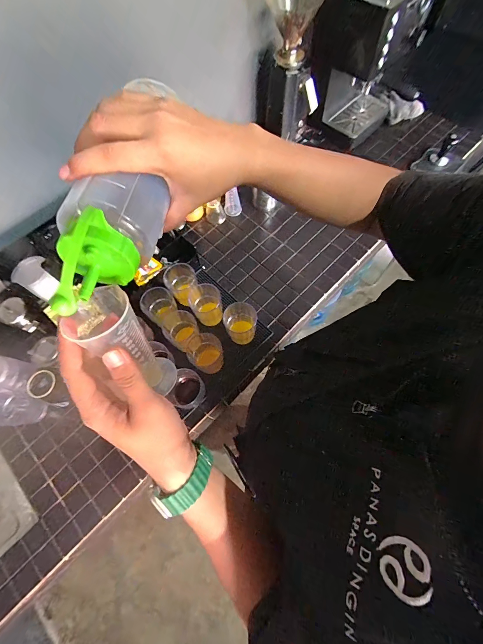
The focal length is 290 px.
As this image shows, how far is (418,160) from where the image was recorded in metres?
1.03

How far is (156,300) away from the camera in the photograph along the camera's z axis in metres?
0.75

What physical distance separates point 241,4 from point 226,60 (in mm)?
146

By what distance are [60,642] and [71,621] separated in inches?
2.80

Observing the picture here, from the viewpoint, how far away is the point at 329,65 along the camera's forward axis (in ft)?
2.97

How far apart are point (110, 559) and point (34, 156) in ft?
5.38

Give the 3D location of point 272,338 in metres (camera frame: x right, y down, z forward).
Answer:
(0.084, 0.044, 0.778)

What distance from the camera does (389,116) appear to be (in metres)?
1.08

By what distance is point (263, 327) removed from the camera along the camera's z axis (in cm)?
78.3

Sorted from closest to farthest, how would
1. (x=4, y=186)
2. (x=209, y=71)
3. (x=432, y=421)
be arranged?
(x=432, y=421) → (x=4, y=186) → (x=209, y=71)

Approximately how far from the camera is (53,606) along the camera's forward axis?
1.28 m

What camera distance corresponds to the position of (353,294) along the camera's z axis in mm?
1779

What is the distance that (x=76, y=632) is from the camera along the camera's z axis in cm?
126.8

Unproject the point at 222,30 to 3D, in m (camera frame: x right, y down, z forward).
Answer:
(-0.051, -0.785, 0.773)

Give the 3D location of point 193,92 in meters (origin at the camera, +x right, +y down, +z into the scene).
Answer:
(-0.159, -0.755, 0.944)

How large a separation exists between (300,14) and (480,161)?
5.734ft

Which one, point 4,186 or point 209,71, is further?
point 209,71

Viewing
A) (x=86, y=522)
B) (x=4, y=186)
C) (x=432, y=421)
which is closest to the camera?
(x=432, y=421)

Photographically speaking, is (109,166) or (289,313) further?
(289,313)

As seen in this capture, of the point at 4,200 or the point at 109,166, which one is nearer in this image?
the point at 109,166

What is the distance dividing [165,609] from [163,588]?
0.08 metres

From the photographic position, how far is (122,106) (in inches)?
9.33

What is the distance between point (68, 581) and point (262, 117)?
2.10 metres
